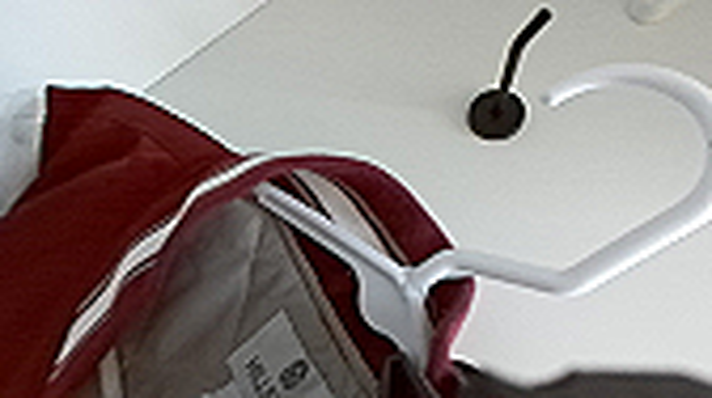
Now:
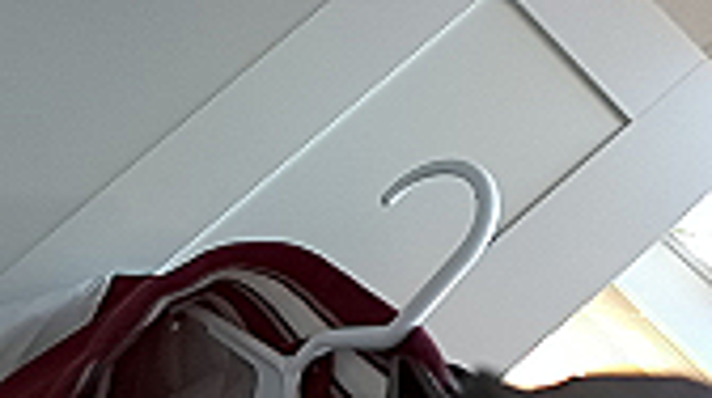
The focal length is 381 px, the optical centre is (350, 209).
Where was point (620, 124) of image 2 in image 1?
out of view
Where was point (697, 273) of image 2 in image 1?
out of view
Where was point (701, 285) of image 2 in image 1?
out of view
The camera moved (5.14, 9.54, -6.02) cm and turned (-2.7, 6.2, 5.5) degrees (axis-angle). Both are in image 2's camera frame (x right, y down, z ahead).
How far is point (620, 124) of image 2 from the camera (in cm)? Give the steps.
Same point in image 1: out of view, so can't triangulate
Depth ≈ 38.9 cm
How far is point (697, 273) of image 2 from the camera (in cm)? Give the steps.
Same point in image 1: out of view, so can't triangulate
Depth ≈ 276.2 cm
